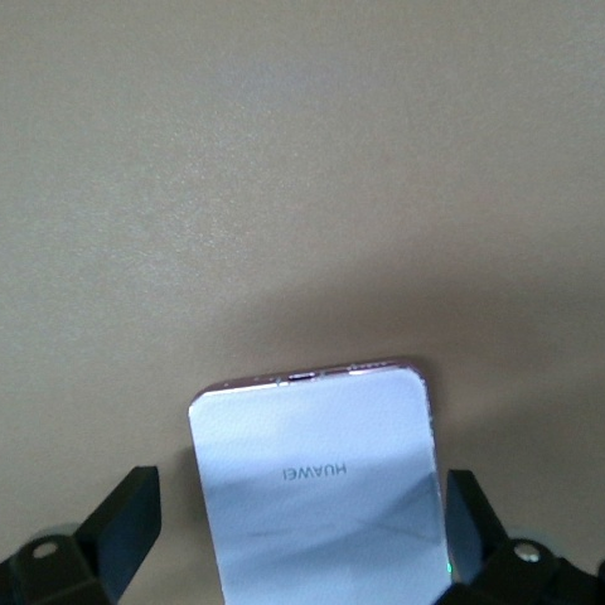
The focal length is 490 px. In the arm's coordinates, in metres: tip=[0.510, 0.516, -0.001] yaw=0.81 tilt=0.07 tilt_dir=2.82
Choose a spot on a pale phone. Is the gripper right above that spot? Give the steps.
Pale phone: at (318, 487)
Where the gripper would land: (307, 481)
Offset right in the picture ≈ 0.004 m
Offset up in the picture ≈ 0.004 m
Picture right, in the arm's axes = (cos(yaw), sin(yaw)) = (cos(0.81), sin(0.81)) = (0.689, 0.724)
Picture up, in the arm's axes = (-sin(yaw), cos(yaw)) = (-0.724, 0.689)
Move = offset right × picture right + offset up × picture up = 0.004 × (0.689, 0.724) + 0.004 × (-0.724, 0.689) = (0.000, 0.006) m
Target = tip + move = (0.510, 0.516) + (0.000, 0.006) = (0.510, 0.522) m
Length of the move = √(0.000² + 0.006²) = 0.006 m
Lined up (within 0.02 m)? 0.006 < 0.02, so yes
